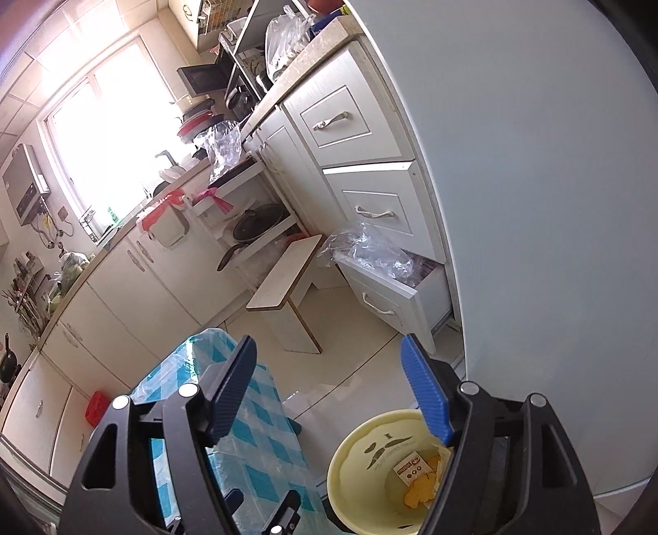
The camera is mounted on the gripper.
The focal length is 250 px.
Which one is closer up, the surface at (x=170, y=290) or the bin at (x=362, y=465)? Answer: Pretty sure it's the bin at (x=362, y=465).
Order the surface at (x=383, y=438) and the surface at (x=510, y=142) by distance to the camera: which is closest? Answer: The closer one is the surface at (x=510, y=142).
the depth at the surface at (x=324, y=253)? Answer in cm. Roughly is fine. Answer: Close to 65 cm.
